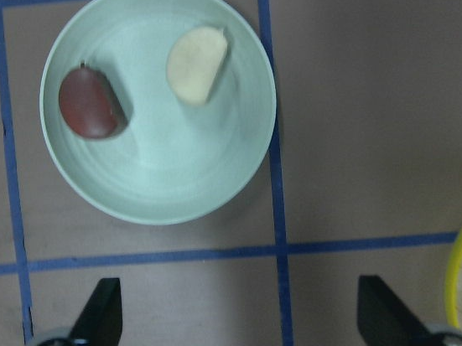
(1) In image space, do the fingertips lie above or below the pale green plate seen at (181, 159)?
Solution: below
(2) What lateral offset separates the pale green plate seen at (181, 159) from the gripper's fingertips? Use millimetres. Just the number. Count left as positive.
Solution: +35
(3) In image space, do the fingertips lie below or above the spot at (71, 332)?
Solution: above
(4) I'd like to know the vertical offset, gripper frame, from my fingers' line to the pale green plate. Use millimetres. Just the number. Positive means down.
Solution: -25
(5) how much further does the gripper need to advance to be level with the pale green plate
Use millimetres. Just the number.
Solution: 193
